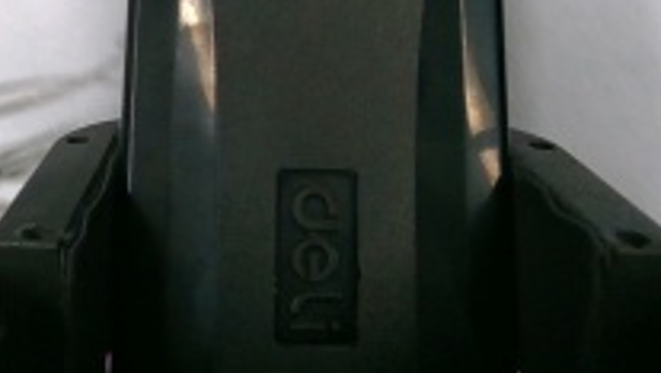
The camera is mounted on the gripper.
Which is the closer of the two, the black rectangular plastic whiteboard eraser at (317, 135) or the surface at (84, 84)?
the black rectangular plastic whiteboard eraser at (317, 135)
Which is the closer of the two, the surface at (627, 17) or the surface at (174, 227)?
the surface at (174, 227)
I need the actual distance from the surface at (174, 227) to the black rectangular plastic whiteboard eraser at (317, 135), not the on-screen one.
around 1.9cm
